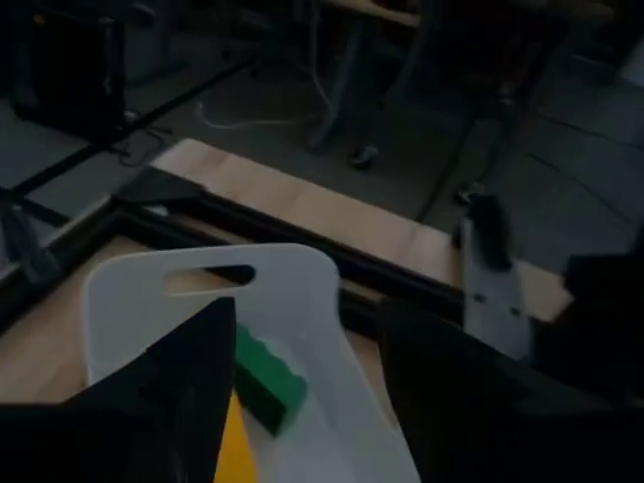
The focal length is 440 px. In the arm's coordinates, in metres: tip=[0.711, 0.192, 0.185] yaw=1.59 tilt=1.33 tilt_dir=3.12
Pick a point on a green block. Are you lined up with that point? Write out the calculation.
Green block: pixel (267, 383)
Where the gripper would land if it went straight down: below the picture
Gap right in the picture ≈ 0.008 m
Gap up in the picture ≈ 0.074 m
Picture right, in the arm's axes = (cos(yaw), sin(yaw)) = (cos(1.59), sin(1.59)) = (-0.019, 1.000)
Picture up, in the arm's axes = (-sin(yaw), cos(yaw)) = (-1.000, -0.019)
Move = gap right × picture right + gap up × picture up = 0.008 × (-0.019, 1.000) + 0.074 × (-1.000, -0.019) = (-0.074, 0.007) m
New position = tip + move = (0.711, 0.192) + (-0.074, 0.007) = (0.637, 0.199) m
Distance to move = √((-0.074)² + 0.007²) = 0.074 m
Lined up (within 0.02 m)? 0.074 ≥ 0.02, so no
